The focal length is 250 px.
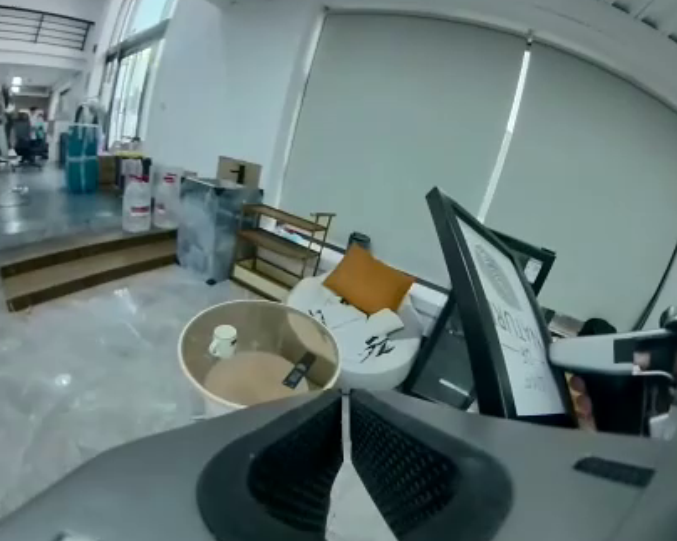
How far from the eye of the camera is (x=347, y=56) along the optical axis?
69.54 inches

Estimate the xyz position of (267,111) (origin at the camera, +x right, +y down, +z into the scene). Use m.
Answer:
(-0.634, -1.413, 1.978)

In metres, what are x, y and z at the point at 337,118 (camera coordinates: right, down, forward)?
(-0.008, -1.298, 1.951)

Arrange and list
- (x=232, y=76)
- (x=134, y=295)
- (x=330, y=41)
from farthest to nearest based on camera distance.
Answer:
1. (x=232, y=76)
2. (x=330, y=41)
3. (x=134, y=295)

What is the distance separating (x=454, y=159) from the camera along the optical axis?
5.534 ft

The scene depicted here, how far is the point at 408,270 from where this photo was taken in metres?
2.047

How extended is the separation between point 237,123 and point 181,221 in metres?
1.081

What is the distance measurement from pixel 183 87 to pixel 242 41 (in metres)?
0.986

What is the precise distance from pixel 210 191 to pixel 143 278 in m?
0.906

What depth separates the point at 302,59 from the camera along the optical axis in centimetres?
181.3

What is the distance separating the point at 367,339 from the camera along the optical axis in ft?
5.074

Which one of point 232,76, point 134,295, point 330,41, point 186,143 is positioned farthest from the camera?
point 186,143

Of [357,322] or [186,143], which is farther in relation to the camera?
[186,143]

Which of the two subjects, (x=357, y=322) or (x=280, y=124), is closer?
(x=357, y=322)

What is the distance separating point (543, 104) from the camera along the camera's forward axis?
130.4cm

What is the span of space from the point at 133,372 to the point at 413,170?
7.302ft

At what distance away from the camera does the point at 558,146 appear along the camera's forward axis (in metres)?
1.341

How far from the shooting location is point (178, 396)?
1027 millimetres

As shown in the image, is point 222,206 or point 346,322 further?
point 222,206

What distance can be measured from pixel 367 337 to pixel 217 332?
1004 mm

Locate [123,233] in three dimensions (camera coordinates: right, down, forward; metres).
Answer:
(-1.980, -0.332, 1.904)

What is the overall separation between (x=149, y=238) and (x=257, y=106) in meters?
1.609

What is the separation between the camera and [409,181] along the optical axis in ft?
6.115
